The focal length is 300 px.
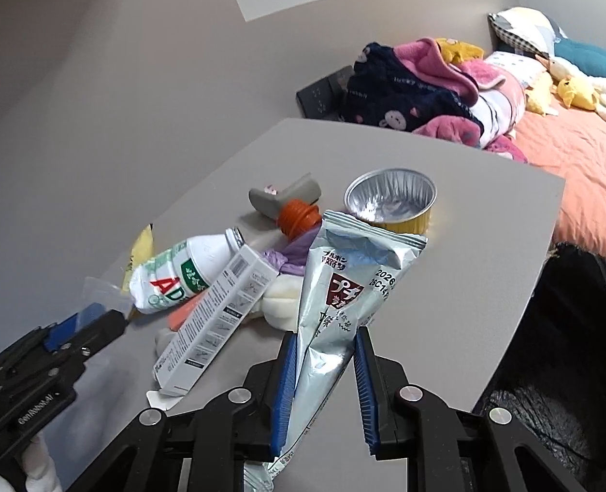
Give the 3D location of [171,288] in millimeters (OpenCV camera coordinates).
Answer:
(-139, 42, 288)

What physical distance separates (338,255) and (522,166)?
28.9 cm

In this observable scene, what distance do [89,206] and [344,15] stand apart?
0.647 metres

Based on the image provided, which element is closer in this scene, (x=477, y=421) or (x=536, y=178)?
(x=477, y=421)

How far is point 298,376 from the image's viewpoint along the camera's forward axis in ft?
0.353

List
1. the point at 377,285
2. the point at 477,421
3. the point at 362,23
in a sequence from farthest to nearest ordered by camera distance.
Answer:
the point at 362,23 → the point at 377,285 → the point at 477,421

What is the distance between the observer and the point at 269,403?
0.077 meters

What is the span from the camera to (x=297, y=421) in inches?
4.09

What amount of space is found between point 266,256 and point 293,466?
0.183 metres

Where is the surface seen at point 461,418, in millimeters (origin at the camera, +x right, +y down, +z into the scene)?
(44, 48, 65)

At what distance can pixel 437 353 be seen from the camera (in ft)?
0.596

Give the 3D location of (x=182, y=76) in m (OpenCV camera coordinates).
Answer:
(-0.199, -0.276, 0.395)

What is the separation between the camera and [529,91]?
31.04 inches

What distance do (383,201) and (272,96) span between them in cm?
36.1

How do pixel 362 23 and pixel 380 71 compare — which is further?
pixel 362 23

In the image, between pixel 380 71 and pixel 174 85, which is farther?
pixel 380 71

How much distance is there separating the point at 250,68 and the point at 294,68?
0.334 feet

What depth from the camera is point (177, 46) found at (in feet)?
1.195

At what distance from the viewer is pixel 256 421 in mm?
71

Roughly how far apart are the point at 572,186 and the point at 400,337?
0.751 meters

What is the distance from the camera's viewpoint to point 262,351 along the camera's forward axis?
0.763 ft

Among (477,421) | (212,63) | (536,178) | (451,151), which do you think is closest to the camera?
(477,421)

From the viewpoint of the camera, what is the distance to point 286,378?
3.52 inches
